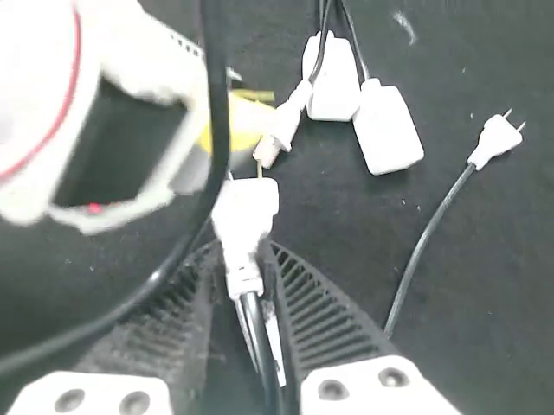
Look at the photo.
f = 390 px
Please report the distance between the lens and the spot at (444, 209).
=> 9.6 in
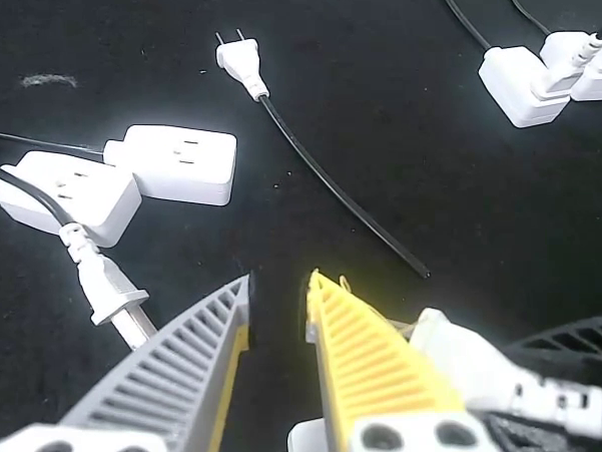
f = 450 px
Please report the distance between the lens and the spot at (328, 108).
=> 10.0 in
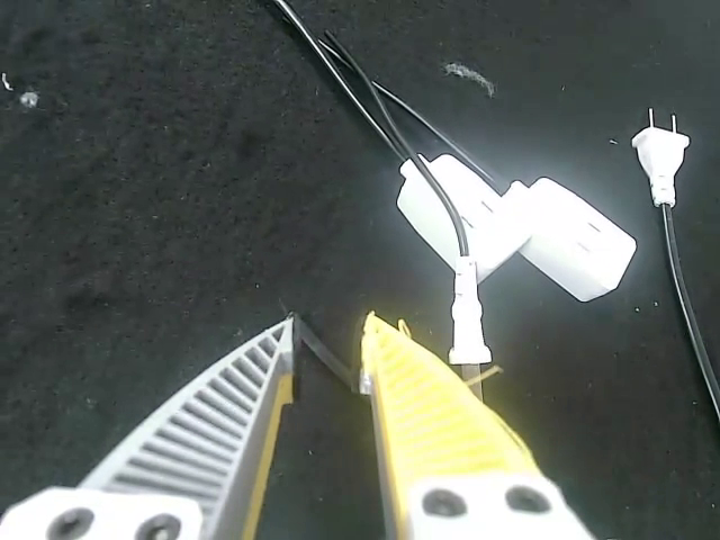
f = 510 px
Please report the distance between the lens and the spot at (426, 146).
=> 8.9 in
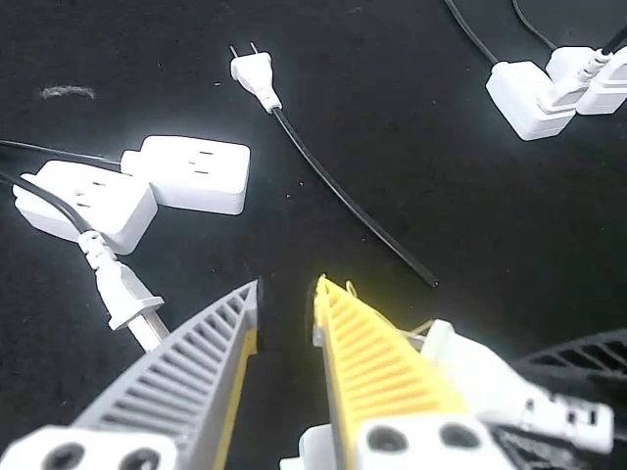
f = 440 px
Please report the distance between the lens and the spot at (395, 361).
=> 3.5 in
